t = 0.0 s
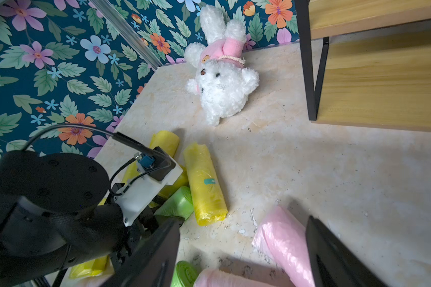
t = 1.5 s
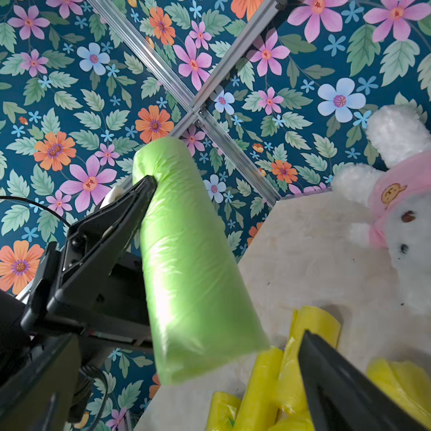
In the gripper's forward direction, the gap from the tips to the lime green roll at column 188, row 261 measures 0.026 meters.
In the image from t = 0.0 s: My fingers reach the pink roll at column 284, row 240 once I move 0.051 meters right, 0.116 meters down and 0.068 meters forward.
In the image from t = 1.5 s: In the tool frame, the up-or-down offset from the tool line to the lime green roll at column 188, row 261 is 0.020 meters up.
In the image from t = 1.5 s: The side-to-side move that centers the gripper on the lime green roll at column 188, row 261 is 0.002 meters left.
